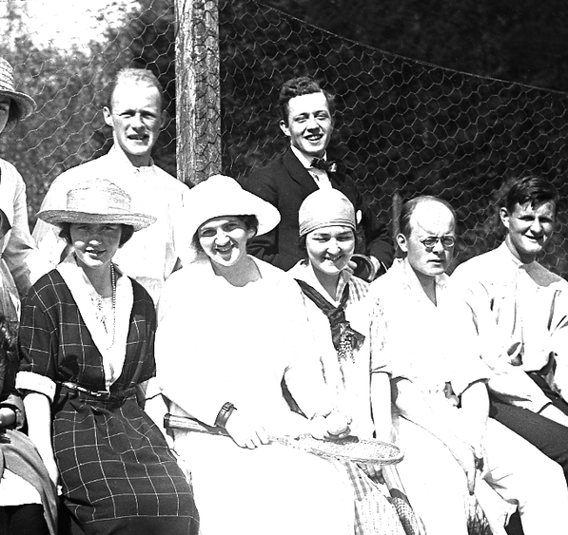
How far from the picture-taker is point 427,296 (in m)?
5.86

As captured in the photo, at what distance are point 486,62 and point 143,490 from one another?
18.3m

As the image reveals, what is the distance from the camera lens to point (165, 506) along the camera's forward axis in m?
4.69

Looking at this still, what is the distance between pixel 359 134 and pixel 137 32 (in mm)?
5688

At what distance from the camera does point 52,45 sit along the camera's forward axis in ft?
36.1

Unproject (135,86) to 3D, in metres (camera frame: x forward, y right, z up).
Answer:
(5.74, -0.58, 0.71)

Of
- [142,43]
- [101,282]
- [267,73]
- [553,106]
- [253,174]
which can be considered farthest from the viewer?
[553,106]

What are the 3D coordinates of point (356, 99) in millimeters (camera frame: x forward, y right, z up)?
(15549, 763, 1777)

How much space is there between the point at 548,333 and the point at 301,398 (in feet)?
4.66

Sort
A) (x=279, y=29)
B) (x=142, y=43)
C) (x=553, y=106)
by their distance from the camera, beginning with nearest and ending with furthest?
(x=279, y=29)
(x=142, y=43)
(x=553, y=106)

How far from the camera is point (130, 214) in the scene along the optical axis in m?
5.01

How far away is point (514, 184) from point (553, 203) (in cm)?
20

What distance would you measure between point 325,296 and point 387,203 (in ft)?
36.2

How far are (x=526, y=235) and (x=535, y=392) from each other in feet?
2.33

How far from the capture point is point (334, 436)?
5.18 meters

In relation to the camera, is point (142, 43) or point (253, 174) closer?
point (253, 174)

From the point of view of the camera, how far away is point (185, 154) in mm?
6295

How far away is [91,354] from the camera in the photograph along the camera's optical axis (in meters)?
4.93

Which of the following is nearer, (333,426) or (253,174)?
(333,426)

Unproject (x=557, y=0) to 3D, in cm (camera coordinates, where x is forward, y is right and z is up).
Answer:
(2243, 414, 405)

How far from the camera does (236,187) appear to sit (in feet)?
17.4

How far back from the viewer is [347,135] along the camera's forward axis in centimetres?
1556

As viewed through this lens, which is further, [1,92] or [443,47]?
[443,47]
